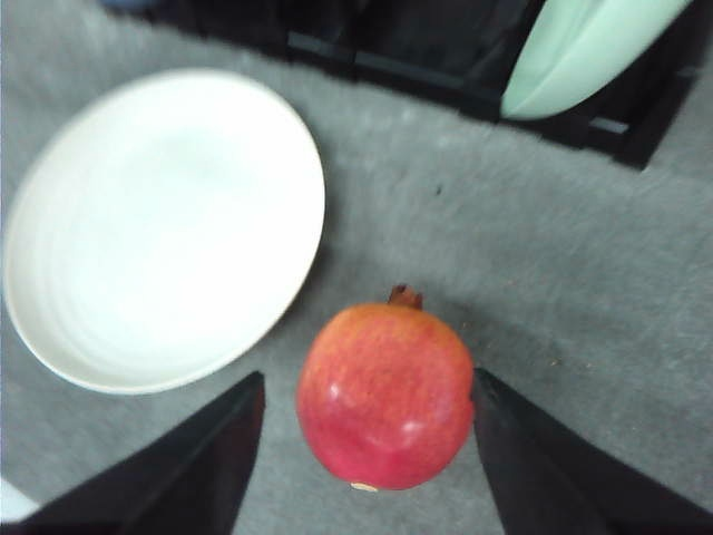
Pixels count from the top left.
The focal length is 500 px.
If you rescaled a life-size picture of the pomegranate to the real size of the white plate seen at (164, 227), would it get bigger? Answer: Yes.
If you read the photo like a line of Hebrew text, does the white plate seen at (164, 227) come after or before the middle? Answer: After.
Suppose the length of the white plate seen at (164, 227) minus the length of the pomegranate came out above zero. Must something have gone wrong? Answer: No.
